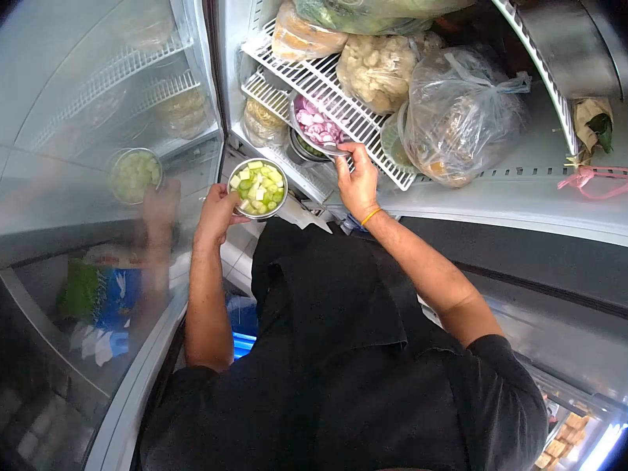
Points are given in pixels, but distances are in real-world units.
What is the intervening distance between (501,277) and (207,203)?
2.256ft

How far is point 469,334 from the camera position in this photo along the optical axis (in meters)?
0.280

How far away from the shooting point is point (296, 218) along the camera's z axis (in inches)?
52.77

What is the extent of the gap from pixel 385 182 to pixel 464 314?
0.330 meters

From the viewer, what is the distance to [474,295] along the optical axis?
0.330 m

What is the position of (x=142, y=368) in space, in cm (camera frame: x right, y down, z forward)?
(-21.3, 16.7, 21.1)

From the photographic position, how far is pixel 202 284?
1.247 ft

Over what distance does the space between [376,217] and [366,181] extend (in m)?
0.067

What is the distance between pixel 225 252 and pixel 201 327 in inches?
40.48

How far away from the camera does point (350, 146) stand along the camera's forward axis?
1.361ft

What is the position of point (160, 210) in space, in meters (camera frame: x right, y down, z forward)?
(-0.739, -0.124, 0.994)

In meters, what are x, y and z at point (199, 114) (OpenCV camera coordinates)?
(-0.363, -0.391, 0.641)

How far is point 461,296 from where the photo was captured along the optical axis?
13.20 inches

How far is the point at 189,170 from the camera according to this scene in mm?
1073

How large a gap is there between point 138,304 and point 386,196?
0.906m

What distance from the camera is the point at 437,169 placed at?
1.034 feet

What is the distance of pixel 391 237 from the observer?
0.418 metres
